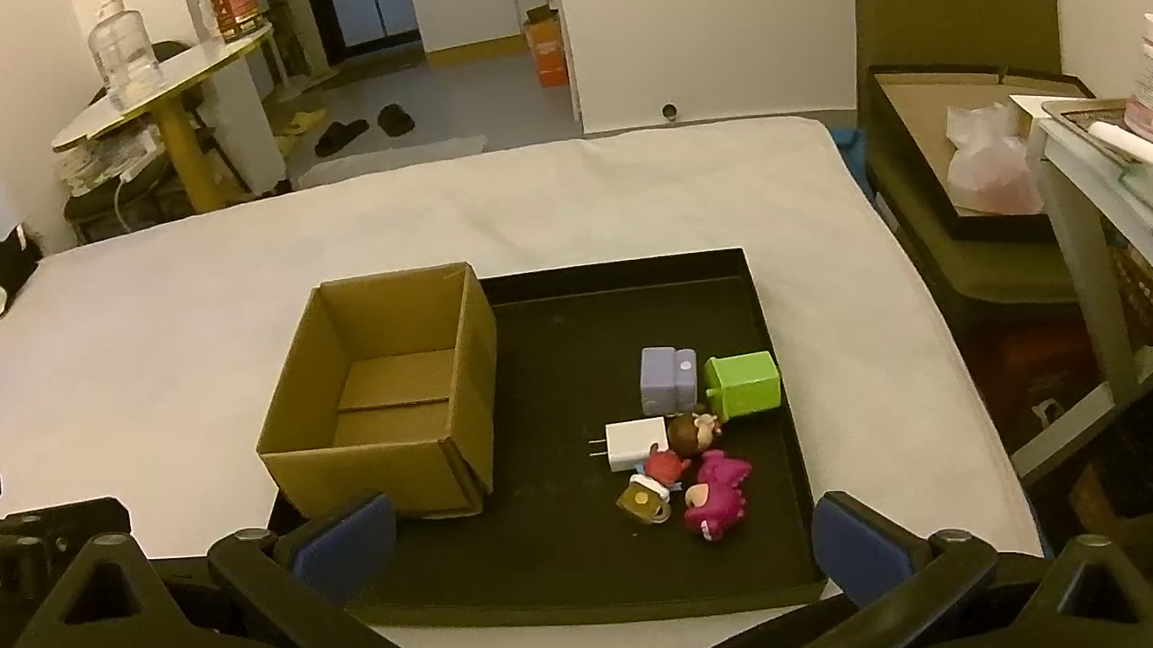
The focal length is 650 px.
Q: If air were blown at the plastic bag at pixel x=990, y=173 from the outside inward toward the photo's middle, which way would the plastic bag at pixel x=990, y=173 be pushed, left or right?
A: Left.
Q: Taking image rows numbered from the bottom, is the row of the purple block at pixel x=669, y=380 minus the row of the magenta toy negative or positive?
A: Positive.
